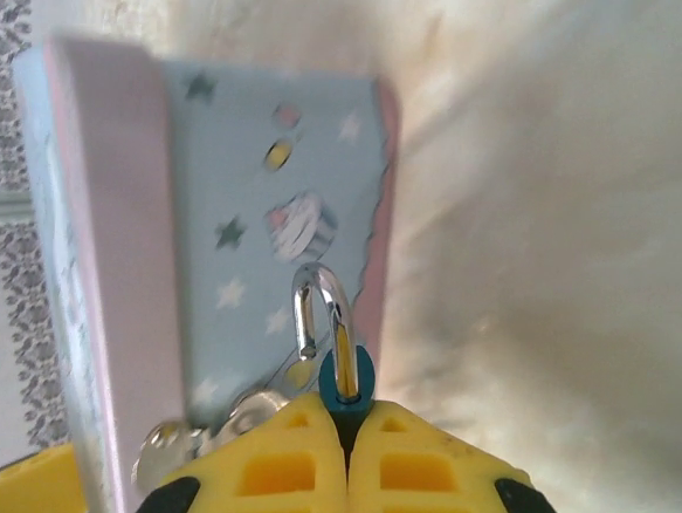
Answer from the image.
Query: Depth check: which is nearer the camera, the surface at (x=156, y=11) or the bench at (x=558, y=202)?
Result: The bench at (x=558, y=202) is closer.
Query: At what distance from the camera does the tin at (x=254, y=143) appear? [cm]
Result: Estimated at 9.5 cm.
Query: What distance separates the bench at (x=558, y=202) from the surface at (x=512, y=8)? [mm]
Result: Close to 39 mm.
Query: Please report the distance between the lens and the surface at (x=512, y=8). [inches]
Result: About 3.5 in from the camera.
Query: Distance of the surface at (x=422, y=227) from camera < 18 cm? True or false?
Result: True
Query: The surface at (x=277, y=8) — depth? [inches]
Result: Depth: 6.2 in.
